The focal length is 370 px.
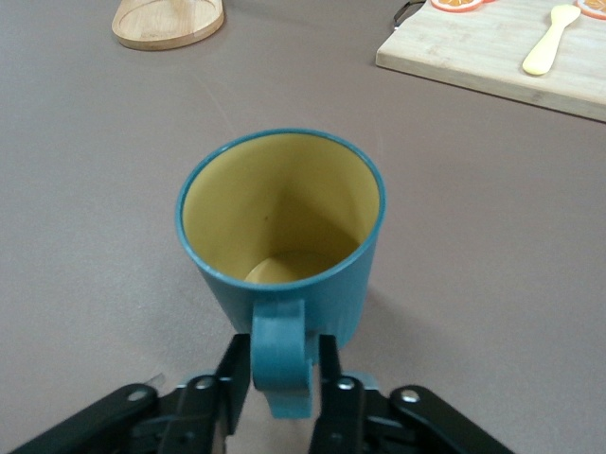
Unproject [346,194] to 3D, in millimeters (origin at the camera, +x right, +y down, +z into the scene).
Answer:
(20, -18, 183)

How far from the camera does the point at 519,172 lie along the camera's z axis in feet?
0.91

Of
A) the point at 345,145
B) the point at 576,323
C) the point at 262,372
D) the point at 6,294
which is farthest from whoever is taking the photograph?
the point at 6,294

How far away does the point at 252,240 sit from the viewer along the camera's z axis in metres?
0.22

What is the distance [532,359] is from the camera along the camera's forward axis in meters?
0.19

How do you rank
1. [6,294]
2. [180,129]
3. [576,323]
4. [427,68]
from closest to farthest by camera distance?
[576,323] → [6,294] → [180,129] → [427,68]

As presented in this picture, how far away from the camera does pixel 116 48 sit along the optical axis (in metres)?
0.43

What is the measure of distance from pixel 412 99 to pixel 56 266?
318 millimetres

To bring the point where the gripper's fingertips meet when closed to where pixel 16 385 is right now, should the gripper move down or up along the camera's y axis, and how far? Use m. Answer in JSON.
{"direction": "down", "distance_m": 0.022}

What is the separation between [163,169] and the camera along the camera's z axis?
0.30 m

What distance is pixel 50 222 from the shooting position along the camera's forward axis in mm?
268

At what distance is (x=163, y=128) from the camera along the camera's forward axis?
1.089 ft

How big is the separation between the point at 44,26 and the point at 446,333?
599 millimetres

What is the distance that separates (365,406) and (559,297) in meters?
0.17

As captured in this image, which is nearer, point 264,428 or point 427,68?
point 264,428

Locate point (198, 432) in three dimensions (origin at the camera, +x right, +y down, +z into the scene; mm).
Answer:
(-26, 49, 89)

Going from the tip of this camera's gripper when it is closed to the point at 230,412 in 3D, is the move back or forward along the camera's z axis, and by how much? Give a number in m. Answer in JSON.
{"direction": "back", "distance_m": 0.035}

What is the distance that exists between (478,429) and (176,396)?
0.09 metres

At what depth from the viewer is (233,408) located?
5.19 inches

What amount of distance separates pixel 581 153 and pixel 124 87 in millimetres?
424

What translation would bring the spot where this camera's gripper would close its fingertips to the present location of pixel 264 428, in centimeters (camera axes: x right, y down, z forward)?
(-1.0, 3.5, 1.5)

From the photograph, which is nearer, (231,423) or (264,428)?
(231,423)

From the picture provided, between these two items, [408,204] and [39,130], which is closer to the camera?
[408,204]

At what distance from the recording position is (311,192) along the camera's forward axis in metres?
0.20

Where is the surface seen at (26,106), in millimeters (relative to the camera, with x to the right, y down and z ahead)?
(-280, -125, 365)

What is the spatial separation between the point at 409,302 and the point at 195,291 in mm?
131

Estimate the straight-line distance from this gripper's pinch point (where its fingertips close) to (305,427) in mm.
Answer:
38
